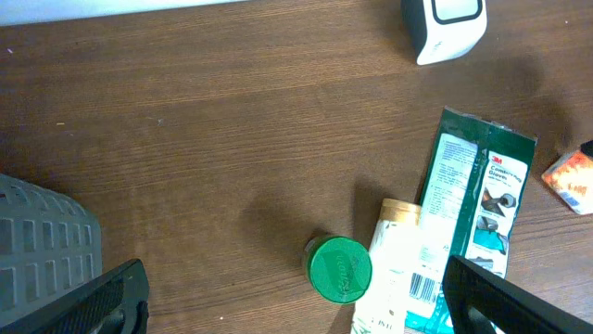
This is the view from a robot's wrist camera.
Determine whether the packet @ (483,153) must be displaced right or left in the image frame to align with the gripper.

left

Relative to the photo, should the grey basket @ (50,230) be pushed down or up so it arrives at the packet?

up

So to get the grey basket @ (50,230) to the packet, are we moving it closer to the camera or farther from the camera?

farther

Should the gripper move right or left so that it ends up closer to the round green-lidded container @ (336,260)?

right

